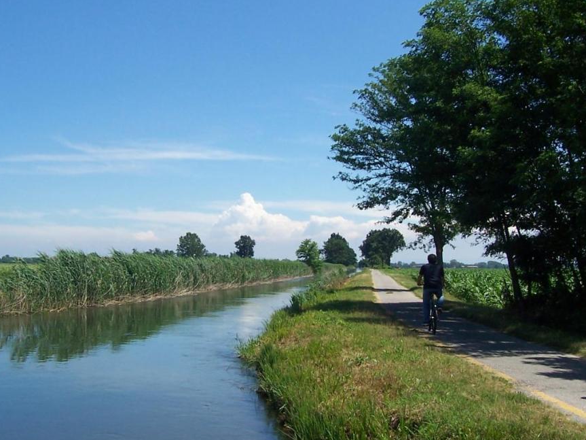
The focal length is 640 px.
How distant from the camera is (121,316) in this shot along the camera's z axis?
29924 mm

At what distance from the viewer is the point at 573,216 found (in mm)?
16810

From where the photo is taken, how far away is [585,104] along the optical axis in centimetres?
1476

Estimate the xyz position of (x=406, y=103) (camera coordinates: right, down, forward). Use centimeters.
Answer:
(447, -461, 2574)

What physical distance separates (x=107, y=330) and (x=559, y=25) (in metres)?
18.2

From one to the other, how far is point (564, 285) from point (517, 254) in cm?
165

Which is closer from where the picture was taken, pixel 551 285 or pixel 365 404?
pixel 365 404

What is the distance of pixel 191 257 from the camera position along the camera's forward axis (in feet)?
176

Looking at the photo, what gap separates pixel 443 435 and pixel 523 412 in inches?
45.3

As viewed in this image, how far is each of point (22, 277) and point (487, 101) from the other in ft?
73.9

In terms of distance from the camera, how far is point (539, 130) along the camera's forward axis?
16.9m

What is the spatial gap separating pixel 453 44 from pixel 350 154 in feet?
57.3

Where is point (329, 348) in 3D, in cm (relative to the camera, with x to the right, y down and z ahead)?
(71, 254, 1276)

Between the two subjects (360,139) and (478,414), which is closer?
(478,414)

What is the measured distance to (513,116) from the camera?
16.8m

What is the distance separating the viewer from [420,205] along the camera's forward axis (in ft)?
114

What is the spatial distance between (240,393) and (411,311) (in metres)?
12.3

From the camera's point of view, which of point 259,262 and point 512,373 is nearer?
point 512,373

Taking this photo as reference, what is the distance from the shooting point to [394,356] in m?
11.7

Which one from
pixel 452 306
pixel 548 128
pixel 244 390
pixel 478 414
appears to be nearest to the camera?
pixel 478 414

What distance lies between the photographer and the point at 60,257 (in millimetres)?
32688

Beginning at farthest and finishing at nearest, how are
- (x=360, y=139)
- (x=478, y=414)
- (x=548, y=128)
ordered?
(x=360, y=139)
(x=548, y=128)
(x=478, y=414)

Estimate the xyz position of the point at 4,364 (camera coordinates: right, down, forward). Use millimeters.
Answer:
(-7605, 3800, 16371)
